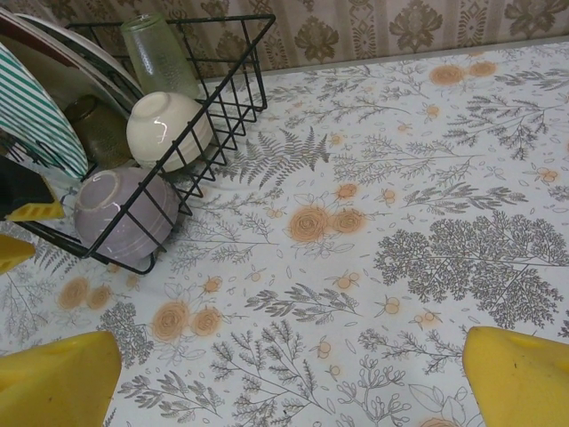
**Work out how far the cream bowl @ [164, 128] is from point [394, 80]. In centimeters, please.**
30.2cm

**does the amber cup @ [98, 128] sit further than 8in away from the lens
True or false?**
true

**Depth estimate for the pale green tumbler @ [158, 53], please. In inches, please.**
18.6in

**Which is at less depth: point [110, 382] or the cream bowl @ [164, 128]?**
point [110, 382]

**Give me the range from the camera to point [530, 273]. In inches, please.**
11.1in

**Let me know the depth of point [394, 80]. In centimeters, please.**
45.9cm

